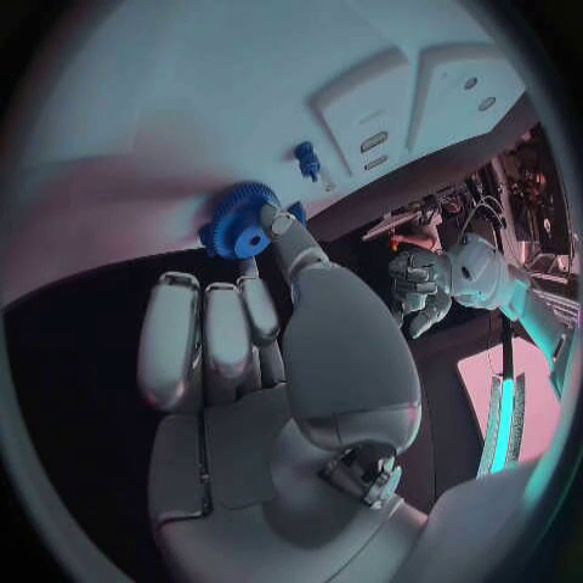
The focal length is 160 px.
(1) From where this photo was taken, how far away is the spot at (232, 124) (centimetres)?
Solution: 5.9
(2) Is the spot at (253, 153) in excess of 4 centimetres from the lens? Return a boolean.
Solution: true
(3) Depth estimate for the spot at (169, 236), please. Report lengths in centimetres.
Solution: 12.0
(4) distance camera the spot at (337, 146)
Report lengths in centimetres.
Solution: 10.1
